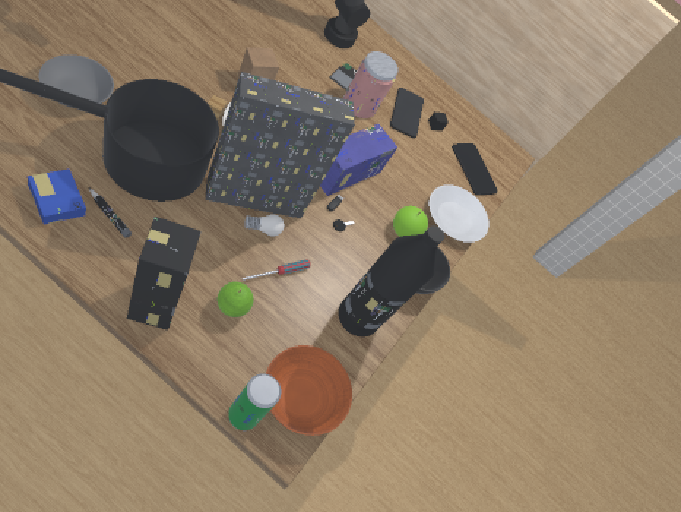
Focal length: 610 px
(1) what is distance of the phone located at (406, 113) to the camera
(Unit: centimeters) Round it.
Solution: 155 cm
(2) Tell me which of the box located at (360, 158) and the spot at (499, 239) is more distant from the lens.
Solution: the spot at (499, 239)
(3) how far away is the spot at (231, 186) from the camera in this shot
(Unit: centimeters) Round it.
Solution: 117 cm
(4) depth from camera for the spot at (95, 193)
(Unit: centimeters) Round it.
Solution: 111 cm
(5) Who's closer to the camera, the spot at (341, 119) or the spot at (196, 47)?
Solution: the spot at (341, 119)
(6) What is the distance between the camera and the spot at (361, 139), in centimeters? Round it.
Solution: 132 cm
(7) Tell me the distance from the viewpoint to the spot at (215, 190). (Unit: centimeters) Round it.
Solution: 118 cm
(8) Length of the straight line joining the spot at (499, 239) and the phone located at (406, 113), in centimeters? Round it.
Solution: 127 cm
